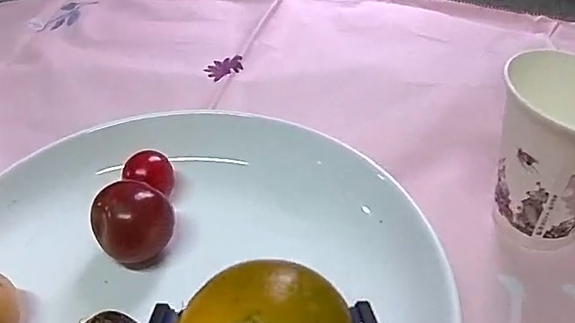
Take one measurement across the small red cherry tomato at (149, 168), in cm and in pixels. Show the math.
Actual size ≈ 2.8 cm
Endpoints: (127, 160), (175, 178)
Apparent size = √((175 − 127)² + (178 − 160)²) = 51 px
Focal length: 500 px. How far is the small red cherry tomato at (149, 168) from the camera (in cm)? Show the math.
Depth = focal length × actual size / apparent size = 500 × 2.8 / 51 = 27.5 cm
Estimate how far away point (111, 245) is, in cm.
23.0
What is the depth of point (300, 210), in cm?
25.4
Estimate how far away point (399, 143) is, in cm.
29.3
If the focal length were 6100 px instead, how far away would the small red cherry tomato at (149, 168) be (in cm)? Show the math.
Depth = focal length × actual size / apparent size = 6100 × 2.8 / 51 = 334.9 cm
